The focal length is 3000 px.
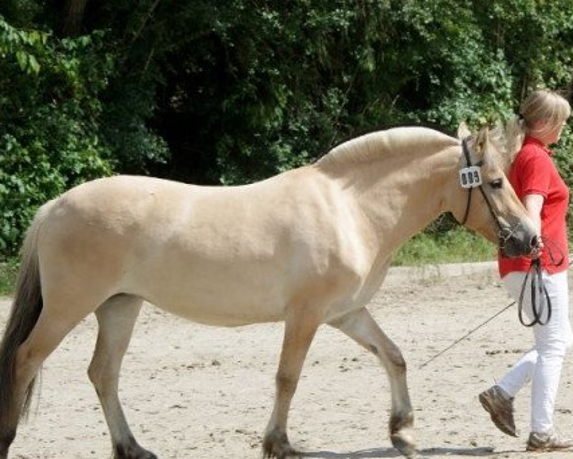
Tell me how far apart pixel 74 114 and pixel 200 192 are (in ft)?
54.8

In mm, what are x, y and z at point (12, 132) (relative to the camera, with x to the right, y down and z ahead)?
(-2979, -1059, 32698)

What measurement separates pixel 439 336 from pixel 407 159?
8.91 metres

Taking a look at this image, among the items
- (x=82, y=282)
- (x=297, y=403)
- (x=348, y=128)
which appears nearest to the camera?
(x=82, y=282)

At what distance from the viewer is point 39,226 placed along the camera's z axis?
664 inches

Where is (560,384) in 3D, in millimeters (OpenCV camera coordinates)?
(1933, 1095, 21192)

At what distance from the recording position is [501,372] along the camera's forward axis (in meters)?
22.4

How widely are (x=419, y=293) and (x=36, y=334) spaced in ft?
52.0

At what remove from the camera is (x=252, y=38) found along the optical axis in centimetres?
3656

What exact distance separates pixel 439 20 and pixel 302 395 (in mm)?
16862

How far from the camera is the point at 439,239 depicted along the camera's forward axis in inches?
1483

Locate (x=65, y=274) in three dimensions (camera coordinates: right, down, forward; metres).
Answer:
(-1.22, 0.25, 16.51)

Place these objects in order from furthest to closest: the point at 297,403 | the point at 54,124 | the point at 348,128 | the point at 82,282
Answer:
1. the point at 348,128
2. the point at 54,124
3. the point at 297,403
4. the point at 82,282

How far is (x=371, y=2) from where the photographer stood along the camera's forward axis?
1449 inches

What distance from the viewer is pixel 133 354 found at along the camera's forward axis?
2480cm

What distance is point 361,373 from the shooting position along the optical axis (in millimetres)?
22681

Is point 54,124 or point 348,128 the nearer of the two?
point 54,124

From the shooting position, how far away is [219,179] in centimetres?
3709

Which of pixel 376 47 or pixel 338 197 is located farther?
pixel 376 47

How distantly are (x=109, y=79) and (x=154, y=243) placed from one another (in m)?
18.5

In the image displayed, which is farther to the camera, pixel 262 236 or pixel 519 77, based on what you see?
pixel 519 77

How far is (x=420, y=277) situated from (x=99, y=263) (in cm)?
1743

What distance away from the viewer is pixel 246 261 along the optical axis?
54.2 ft
